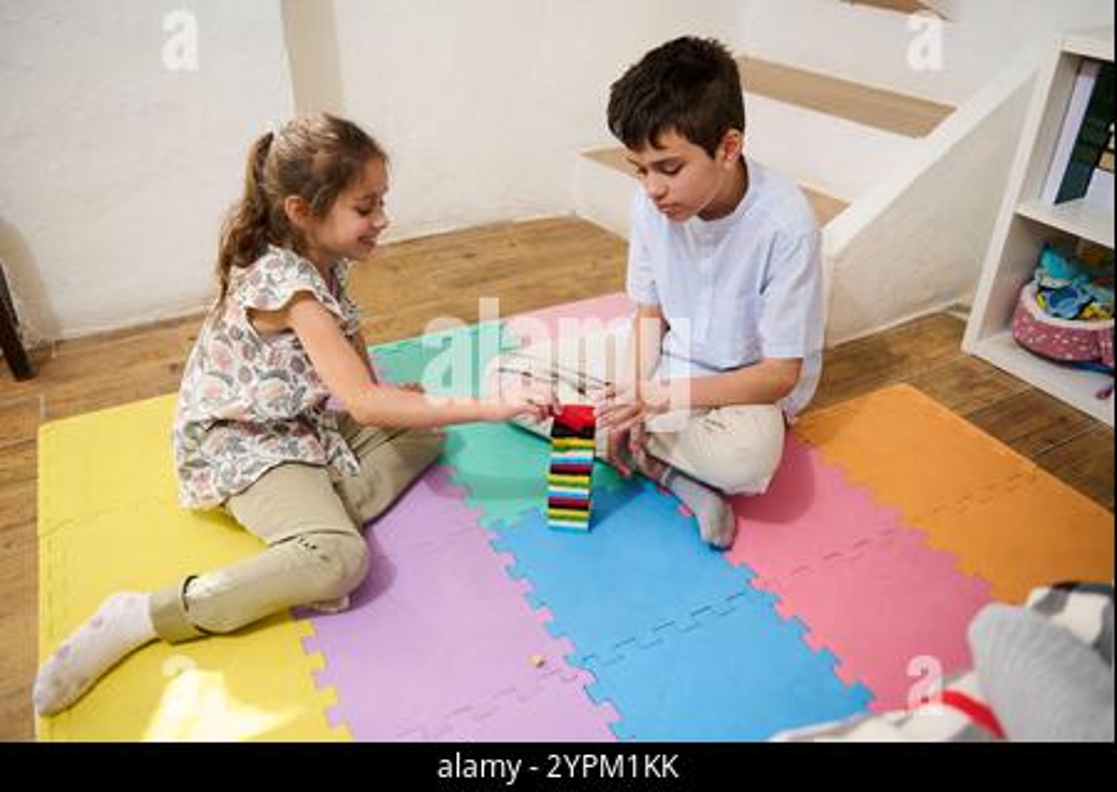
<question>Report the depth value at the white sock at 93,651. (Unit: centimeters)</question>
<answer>136.3 centimeters</answer>
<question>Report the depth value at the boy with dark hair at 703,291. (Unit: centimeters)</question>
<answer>164.7 centimeters</answer>
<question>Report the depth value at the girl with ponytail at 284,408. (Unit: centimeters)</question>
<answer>153.1 centimeters</answer>
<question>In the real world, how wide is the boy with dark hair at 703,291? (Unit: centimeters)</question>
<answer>44.3 centimeters</answer>
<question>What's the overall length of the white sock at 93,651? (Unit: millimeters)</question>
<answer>186 millimeters</answer>
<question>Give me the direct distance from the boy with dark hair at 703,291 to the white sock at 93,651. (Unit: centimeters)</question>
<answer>92.1 centimeters</answer>
